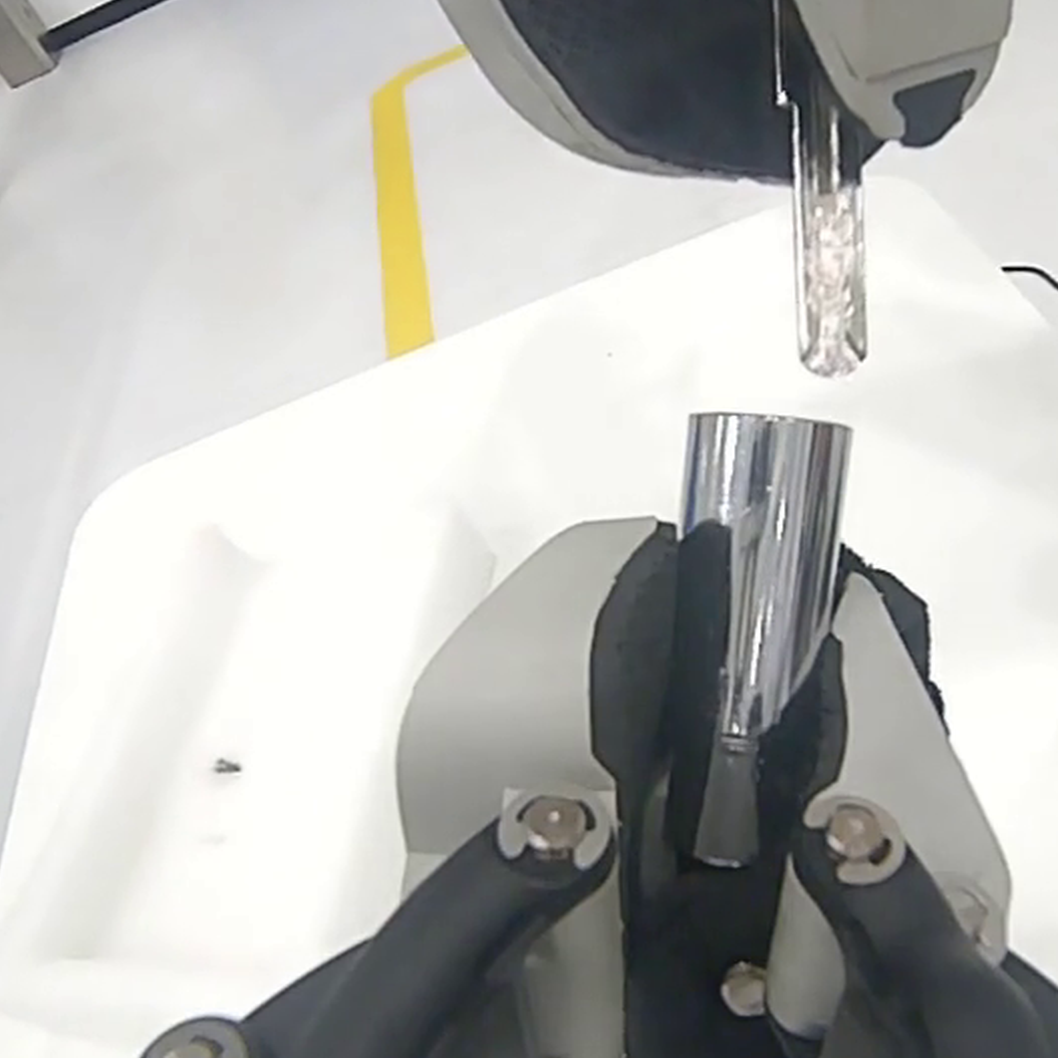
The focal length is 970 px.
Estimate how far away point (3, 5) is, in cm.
388.2
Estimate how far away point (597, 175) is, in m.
2.044
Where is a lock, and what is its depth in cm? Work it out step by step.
Position in the image: (763, 551)
Opposite edges: (735, 866), (771, 416)
Apparent span = √((771 - 735)² + (866 - 416)²) = 451 px
Real span ≈ 5.0 cm
Distance from the camera = focal length × real span / apparent span = 970 × 5.0 / 451 = 10.8 cm
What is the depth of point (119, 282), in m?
2.474
